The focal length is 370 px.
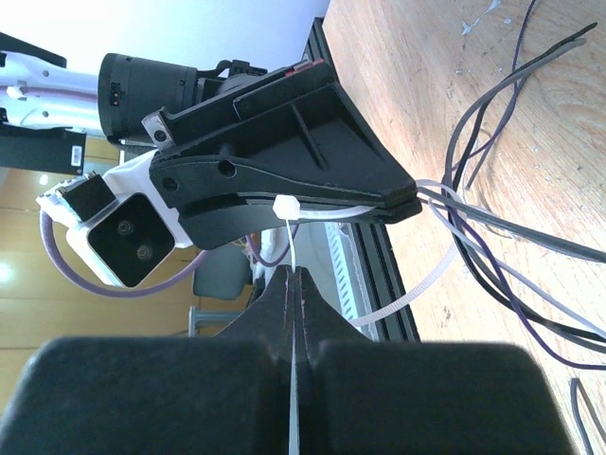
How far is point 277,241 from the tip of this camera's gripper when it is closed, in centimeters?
65.8

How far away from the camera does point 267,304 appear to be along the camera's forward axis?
0.100 m

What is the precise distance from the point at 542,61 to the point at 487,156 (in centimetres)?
6.8

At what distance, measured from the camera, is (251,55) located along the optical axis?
0.756 metres

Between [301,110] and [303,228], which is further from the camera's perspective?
[303,228]

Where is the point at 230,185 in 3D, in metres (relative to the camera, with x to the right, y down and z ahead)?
(-0.034, -0.020, 0.167)

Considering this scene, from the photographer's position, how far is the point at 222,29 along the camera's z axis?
2.321 feet

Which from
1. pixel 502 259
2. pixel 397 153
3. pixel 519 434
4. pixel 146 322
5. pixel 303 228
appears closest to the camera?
pixel 519 434

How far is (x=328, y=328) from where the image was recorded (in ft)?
0.272

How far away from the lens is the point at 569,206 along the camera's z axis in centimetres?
21.0

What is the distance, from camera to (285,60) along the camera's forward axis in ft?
2.536

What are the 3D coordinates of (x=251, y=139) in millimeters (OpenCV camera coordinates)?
(-25, -42, 173)

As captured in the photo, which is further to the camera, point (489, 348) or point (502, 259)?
point (502, 259)

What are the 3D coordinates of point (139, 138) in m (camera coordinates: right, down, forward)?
(-0.104, -0.057, 0.232)

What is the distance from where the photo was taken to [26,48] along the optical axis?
1.022 ft

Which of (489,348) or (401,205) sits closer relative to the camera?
(489,348)

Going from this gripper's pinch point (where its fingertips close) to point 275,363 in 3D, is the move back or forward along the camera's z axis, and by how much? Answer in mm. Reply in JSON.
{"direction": "back", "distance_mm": 109}

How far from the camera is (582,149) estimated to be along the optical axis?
20.6 cm

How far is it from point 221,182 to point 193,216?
0.028 meters

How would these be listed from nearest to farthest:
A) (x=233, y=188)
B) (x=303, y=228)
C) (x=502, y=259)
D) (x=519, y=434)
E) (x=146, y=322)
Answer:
(x=519, y=434)
(x=233, y=188)
(x=502, y=259)
(x=303, y=228)
(x=146, y=322)

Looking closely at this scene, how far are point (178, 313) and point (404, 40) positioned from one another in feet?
8.797

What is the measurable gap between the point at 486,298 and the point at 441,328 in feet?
0.182

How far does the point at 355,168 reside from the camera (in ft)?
0.465

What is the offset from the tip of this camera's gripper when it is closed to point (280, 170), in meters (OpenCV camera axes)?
(-0.004, -0.042, 0.004)

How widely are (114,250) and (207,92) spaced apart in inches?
4.66

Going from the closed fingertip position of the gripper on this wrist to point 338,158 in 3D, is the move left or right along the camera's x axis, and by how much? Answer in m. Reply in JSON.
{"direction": "right", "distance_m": 0.019}

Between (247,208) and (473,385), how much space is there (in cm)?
15.1
